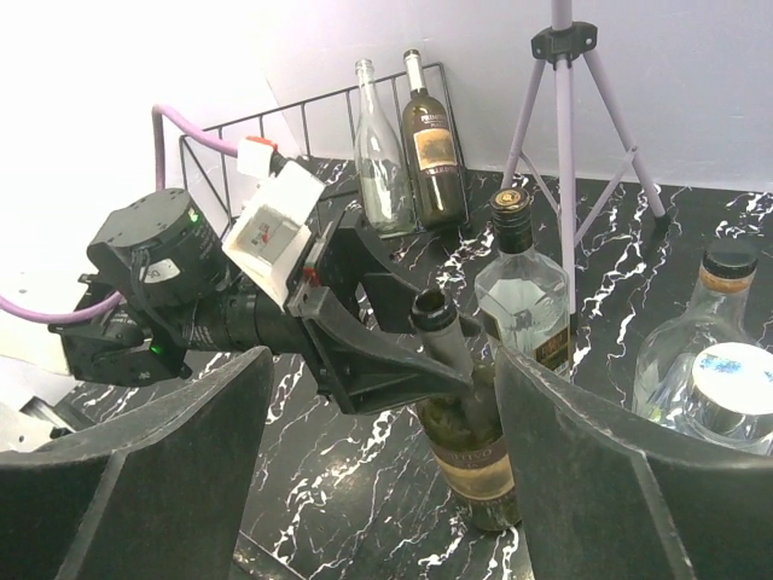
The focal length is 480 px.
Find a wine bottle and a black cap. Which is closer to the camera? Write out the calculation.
Wine bottle: at (433, 163), depth ≈ 73.5 cm
Black cap: at (728, 256), depth ≈ 29.1 cm
Comparison: 29.1 < 73.5
Answer: black cap
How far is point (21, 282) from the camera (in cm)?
33.0
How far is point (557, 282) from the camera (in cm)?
39.7
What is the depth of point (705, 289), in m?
0.309
